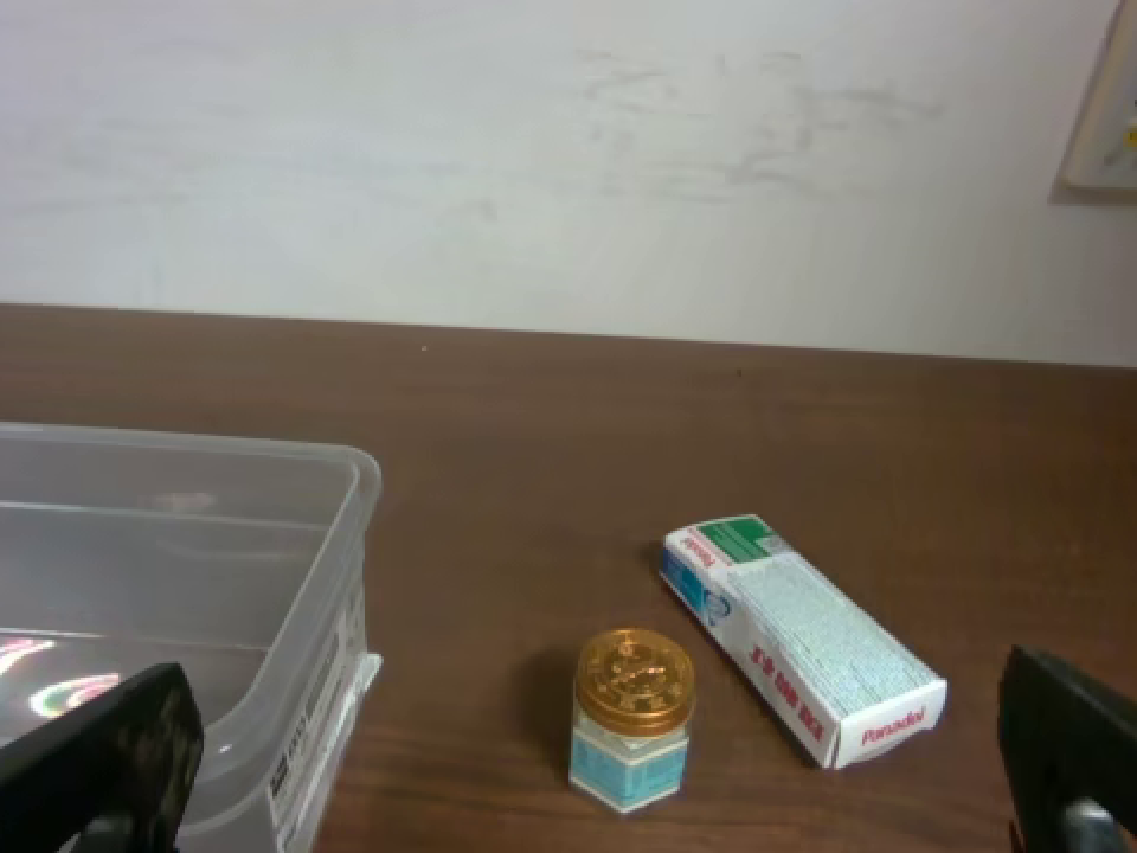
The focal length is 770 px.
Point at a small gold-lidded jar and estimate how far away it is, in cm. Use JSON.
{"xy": [633, 683], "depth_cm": 24.8}
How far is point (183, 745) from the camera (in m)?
0.087
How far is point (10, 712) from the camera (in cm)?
28.7
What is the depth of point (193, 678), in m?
0.305
